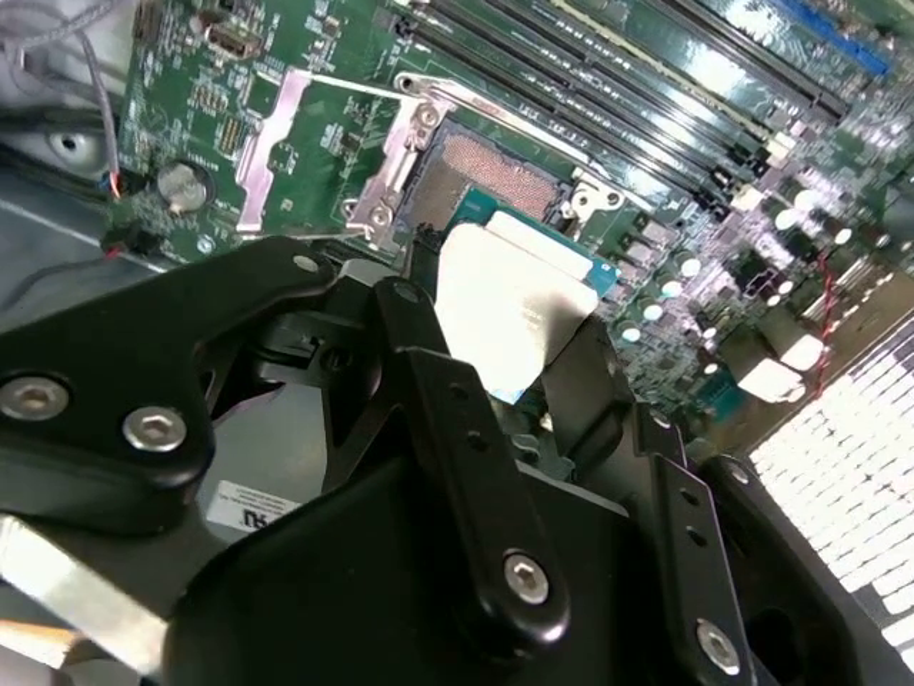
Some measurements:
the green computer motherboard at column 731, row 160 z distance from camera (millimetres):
220
